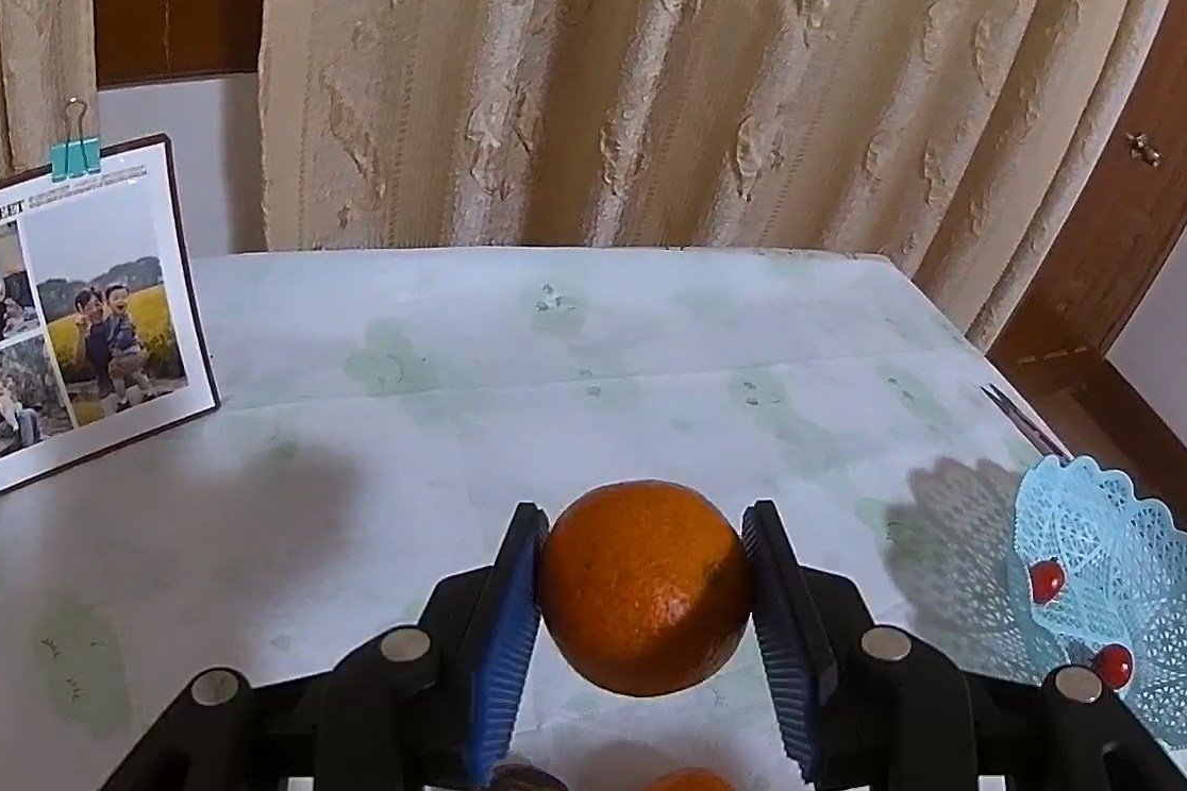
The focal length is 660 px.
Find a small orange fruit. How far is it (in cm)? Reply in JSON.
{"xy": [642, 565], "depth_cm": 9.8}
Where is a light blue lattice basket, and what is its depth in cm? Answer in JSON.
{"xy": [1133, 589], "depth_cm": 33.9}
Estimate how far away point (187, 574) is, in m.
0.22
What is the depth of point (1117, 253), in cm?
160.1
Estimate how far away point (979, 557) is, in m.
0.35
